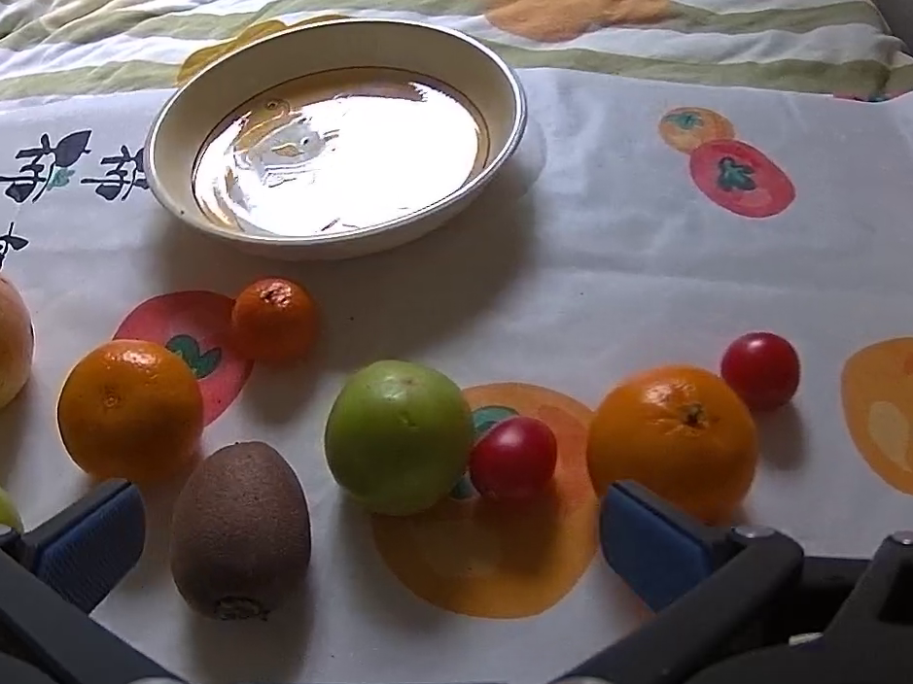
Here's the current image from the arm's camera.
- If the frame were rotated by one half-turn, where would the kiwi sit relative to the green fruit near [400, 435], left or right?
- right
- Which has fewer pixel columns between it and the image's right edge: the cherry tomato near [514, 458] or the kiwi?
- the cherry tomato
- Starting from the middle of the photo, should the arm slide left or right to avoid the empty cream plate near [164, 156]?
- right
- If you guide a person facing the camera toward the empty cream plate near [164, 156] by clock directions, with 12 straight ahead, is it closer to 9 o'clock or 3 o'clock?
- 3 o'clock
